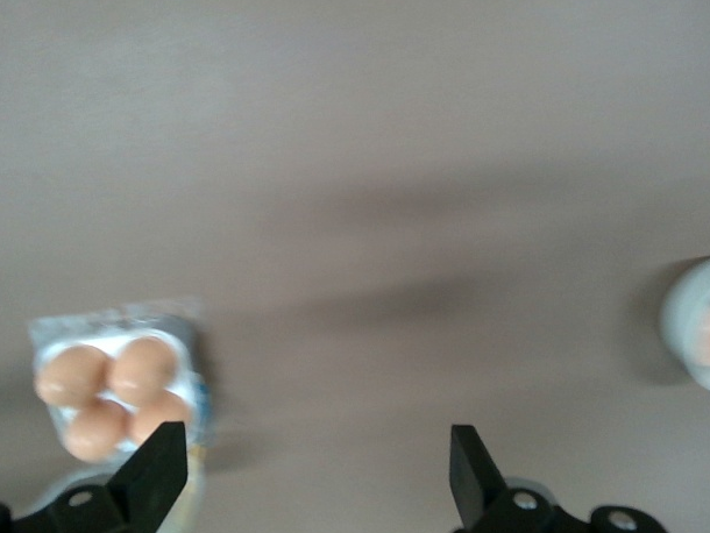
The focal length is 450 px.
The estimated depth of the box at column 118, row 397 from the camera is 12.3 inches.
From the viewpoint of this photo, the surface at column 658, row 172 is 13.6 inches away.
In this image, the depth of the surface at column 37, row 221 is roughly 12.7 inches.
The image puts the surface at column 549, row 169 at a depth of 13.4 inches.
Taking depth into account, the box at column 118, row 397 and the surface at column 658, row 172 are 17.1 inches apart.
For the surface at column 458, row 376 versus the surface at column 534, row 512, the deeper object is the surface at column 458, row 376.
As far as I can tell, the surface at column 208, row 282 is 13.6 inches from the camera.
